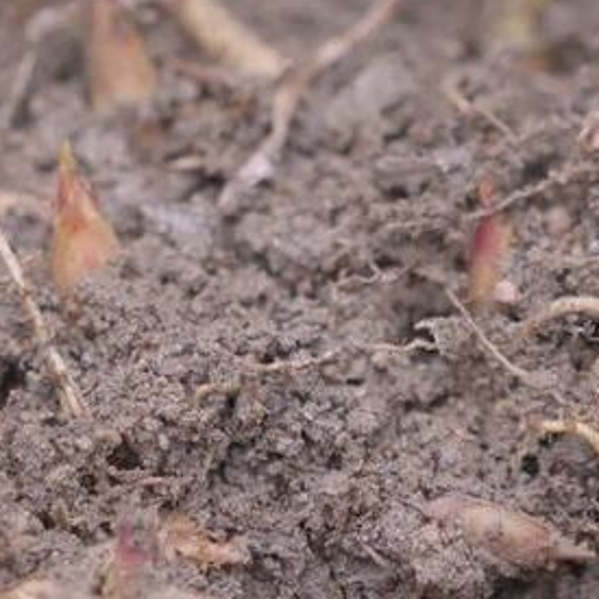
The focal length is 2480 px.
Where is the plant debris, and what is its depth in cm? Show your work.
Position in the image: (508, 532)
Endpoints: (428, 504), (591, 560)
Size in pixels = √((591 - 428)² + (560 - 504)²) = 172 px
Physical size ≈ 2.7 cm
Distance = focal length × physical size / size in pixels = 2480 × 2.7 / 172 = 38.9 cm
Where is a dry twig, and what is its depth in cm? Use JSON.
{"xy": [35, 319], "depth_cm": 40.5}
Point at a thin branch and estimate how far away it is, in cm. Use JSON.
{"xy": [297, 94], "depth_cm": 45.5}
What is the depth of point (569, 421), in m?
0.388
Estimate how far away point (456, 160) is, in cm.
42.8
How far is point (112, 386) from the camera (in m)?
0.395
